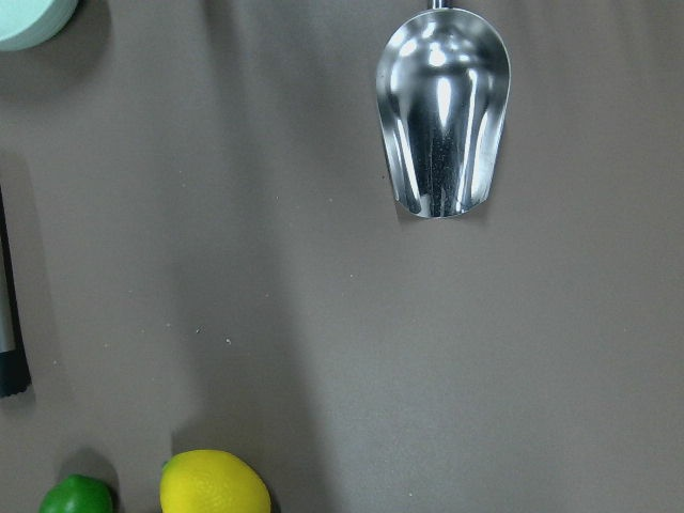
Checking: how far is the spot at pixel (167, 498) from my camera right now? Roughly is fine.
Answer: Somewhere near 14 inches.
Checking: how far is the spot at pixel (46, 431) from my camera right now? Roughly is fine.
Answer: Somewhere near 16 inches.
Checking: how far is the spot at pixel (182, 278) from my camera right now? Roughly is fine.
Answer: Somewhere near 16 inches.
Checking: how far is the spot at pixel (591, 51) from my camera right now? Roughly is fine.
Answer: Somewhere near 15 inches.
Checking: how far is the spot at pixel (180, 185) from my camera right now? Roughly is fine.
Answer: Somewhere near 16 inches.
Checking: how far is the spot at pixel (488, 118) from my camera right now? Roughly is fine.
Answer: Somewhere near 14 inches.
